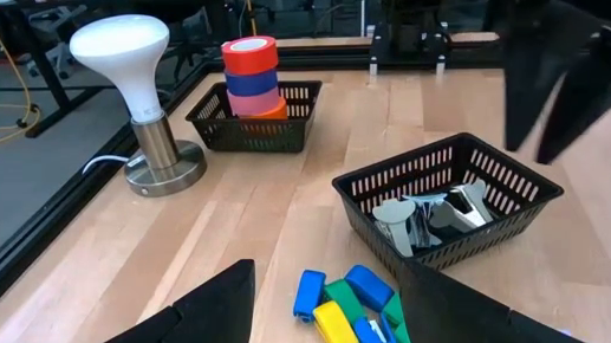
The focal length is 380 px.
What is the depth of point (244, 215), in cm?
41.2
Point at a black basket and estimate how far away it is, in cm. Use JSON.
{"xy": [231, 134], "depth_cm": 48.4}
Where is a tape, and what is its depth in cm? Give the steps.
Position in the image: (248, 52)
Opposite edges: (224, 59), (275, 52)
Apparent span = sqrt((275 - 224)**2 + (59 - 52)**2) = 51 px
True span ~ 6.0 cm
Depth = focal length * true span / apparent span = 380 * 6.0 / 51 = 44.7 cm
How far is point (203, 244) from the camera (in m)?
0.385
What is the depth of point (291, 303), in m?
0.319
